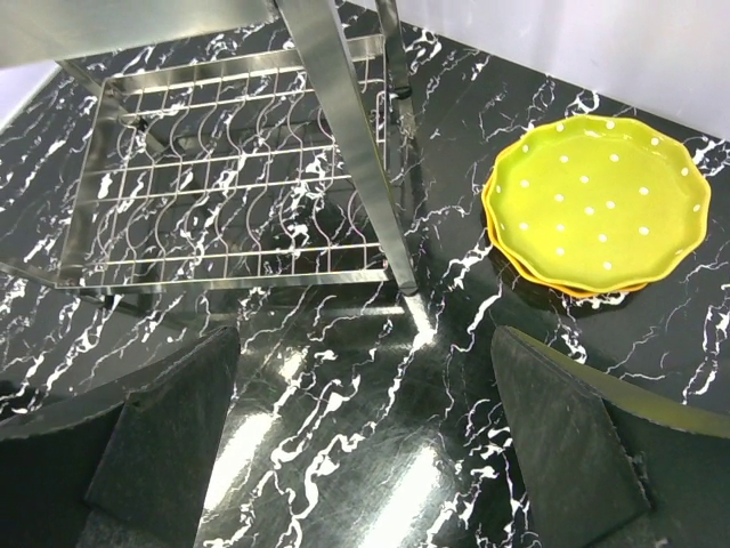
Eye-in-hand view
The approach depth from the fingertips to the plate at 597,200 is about two hundred fifty-eight millimetres.
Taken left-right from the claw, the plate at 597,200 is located two hundred twenty-seven millimetres right.
